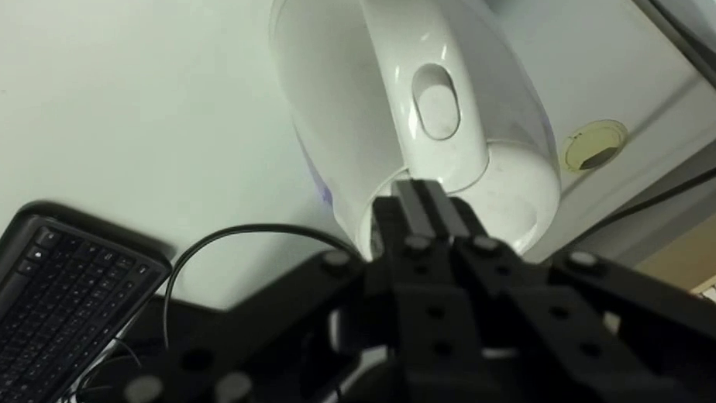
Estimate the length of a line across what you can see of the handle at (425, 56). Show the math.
Real size ≈ 3.3 cm
Edges: (380, 72), (457, 45)
Size in the image = sqrt((457 - 380)^2 + (72 - 45)^2) = 82 px
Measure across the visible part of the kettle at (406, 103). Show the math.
Real size ≈ 12.7 cm
Edges: (301, 145), (517, 59)
Size in the image = sqrt((517 - 301)^2 + (145 - 59)^2) = 232 px
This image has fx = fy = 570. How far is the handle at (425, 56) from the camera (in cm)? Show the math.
Depth = focal length * real size / size in the image = 570 * 3.3 / 82 = 22.9 cm
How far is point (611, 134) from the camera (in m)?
0.587
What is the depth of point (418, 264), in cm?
12.2
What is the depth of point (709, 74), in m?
0.554
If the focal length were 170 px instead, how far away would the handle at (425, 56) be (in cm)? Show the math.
Depth = focal length * real size / size in the image = 170 * 3.3 / 82 = 6.8 cm
